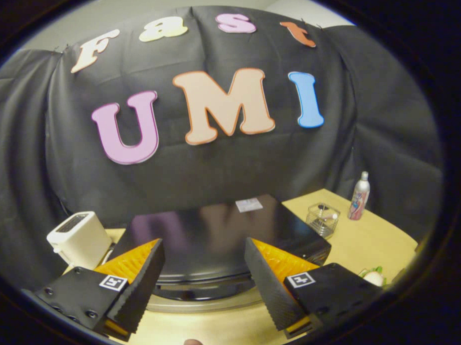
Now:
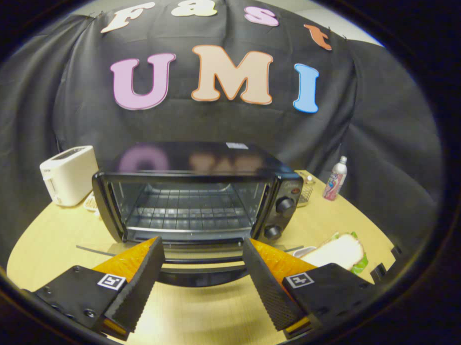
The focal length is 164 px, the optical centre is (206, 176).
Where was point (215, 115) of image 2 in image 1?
[217, 156]
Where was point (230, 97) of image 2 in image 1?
[229, 132]
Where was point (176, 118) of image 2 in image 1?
[176, 166]
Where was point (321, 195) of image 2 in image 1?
[346, 217]
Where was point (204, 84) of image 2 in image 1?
[196, 123]
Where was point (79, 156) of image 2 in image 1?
[84, 225]
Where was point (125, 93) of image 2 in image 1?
[114, 146]
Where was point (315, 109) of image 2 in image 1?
[321, 120]
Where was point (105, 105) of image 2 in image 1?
[98, 161]
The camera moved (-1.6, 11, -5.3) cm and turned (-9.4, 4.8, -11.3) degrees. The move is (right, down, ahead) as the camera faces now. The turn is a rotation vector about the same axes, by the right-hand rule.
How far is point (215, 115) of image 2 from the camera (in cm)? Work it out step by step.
In image 1: (217, 156)
Lens distortion: too large to triangulate
Estimated depth: about 63.0 cm
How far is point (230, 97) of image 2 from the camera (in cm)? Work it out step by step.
In image 1: (229, 132)
Lens distortion: too large to triangulate
Estimated depth: about 59.3 cm
